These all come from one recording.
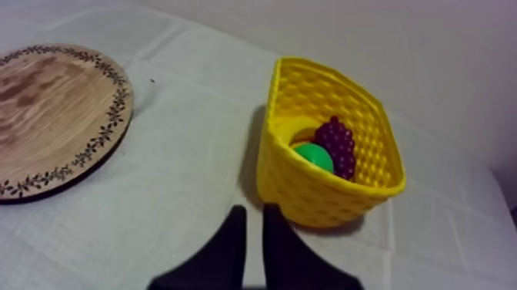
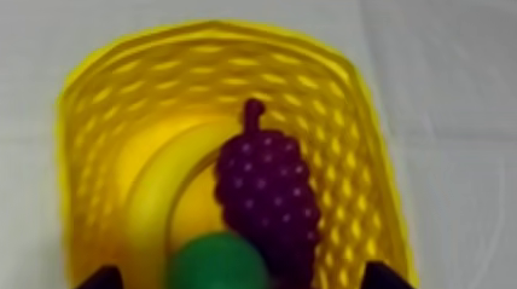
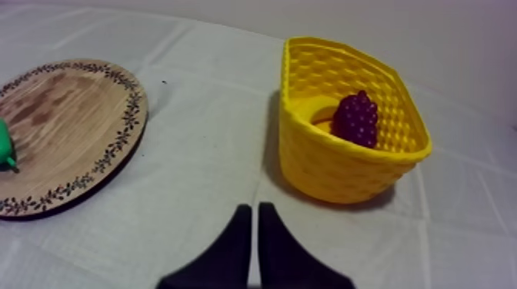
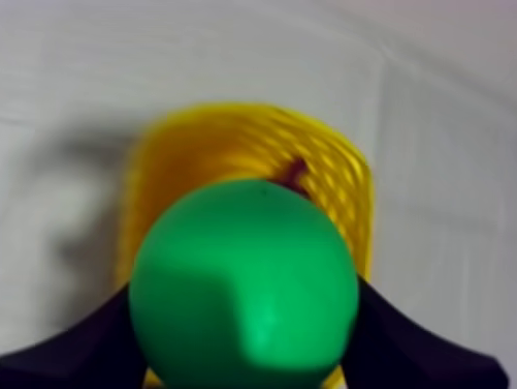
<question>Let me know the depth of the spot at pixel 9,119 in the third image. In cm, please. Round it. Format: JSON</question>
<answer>{"result_cm": 31}</answer>
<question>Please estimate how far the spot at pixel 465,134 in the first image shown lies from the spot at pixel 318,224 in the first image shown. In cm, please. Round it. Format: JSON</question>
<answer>{"result_cm": 58}</answer>
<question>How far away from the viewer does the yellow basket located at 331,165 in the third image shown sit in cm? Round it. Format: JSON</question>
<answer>{"result_cm": 29}</answer>
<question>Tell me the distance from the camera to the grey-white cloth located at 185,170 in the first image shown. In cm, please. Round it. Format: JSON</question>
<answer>{"result_cm": 34}</answer>
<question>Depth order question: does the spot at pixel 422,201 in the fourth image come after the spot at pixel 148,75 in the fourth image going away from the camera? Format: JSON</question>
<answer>{"result": true}</answer>
